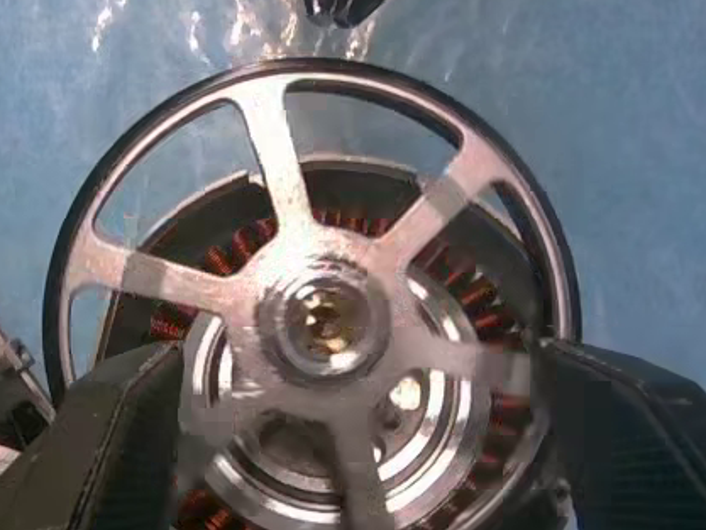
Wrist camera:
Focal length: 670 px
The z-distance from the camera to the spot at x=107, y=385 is 7.9 centimeters.
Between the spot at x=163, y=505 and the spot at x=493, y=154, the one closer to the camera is the spot at x=163, y=505.
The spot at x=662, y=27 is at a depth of 20.9 centimeters.
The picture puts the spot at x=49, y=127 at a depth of 19.3 centimeters.
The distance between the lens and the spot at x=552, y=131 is 19.2 centimeters.
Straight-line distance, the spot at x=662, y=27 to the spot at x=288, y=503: 17.9 centimeters.
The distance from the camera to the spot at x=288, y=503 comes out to 11.5 centimeters.
